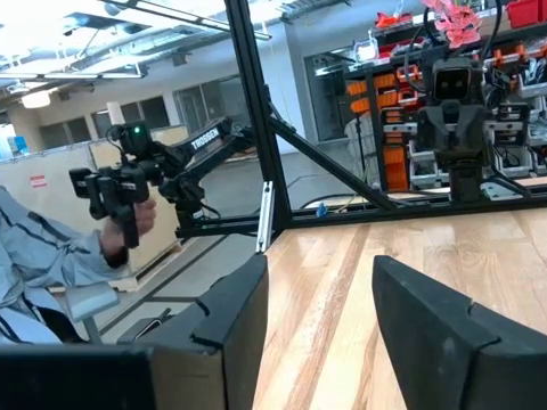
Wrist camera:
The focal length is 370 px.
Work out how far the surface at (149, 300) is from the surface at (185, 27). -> approximately 3.48 m
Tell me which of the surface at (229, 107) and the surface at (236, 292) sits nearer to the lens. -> the surface at (236, 292)
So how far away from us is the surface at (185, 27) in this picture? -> approximately 4.55 m
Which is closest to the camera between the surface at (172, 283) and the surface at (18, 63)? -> the surface at (172, 283)
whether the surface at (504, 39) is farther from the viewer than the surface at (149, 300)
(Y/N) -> N
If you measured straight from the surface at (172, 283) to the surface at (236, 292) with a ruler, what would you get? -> approximately 2.86 m
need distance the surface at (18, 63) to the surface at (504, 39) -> approximately 4.94 m
